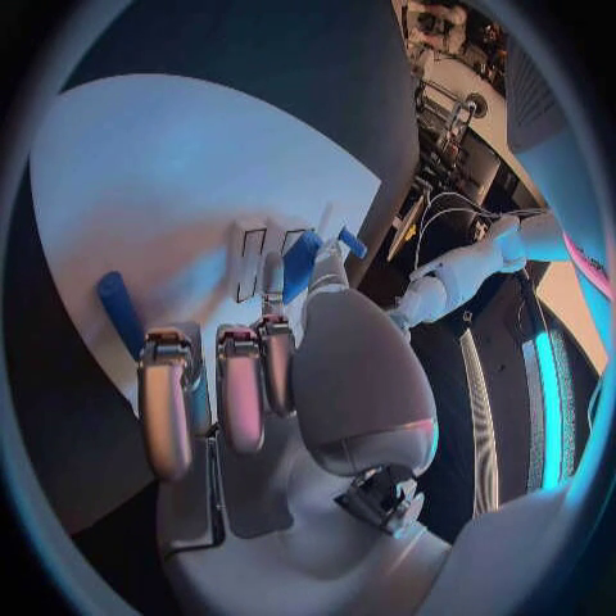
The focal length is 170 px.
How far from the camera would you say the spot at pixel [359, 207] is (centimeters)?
About 26.4 cm.
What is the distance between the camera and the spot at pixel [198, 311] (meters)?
About 0.124 m.
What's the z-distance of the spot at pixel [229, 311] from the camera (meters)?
About 0.157 m.
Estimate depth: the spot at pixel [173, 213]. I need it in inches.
About 2.8 in.
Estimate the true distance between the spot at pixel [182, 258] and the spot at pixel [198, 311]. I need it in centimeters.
About 4.4 cm.
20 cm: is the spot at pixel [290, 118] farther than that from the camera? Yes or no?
No.
